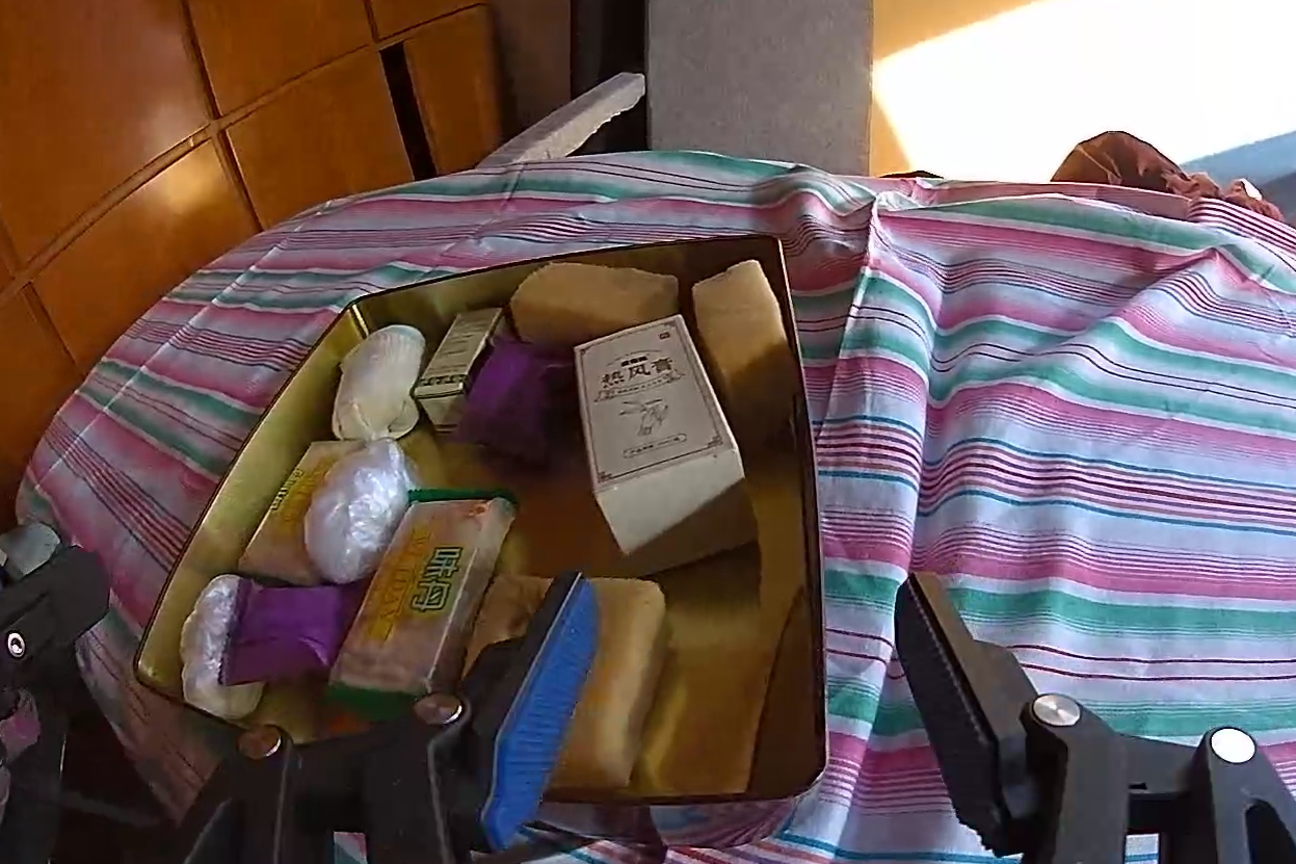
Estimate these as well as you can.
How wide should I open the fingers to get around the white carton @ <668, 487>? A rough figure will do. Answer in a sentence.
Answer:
My estimate is 5 cm.
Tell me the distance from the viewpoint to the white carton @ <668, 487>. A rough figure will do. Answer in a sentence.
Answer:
I'd say 22 cm.
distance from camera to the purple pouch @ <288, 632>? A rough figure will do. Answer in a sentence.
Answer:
That's 19 cm.
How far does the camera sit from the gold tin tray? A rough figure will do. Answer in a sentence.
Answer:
The gold tin tray sits about 23 cm away.
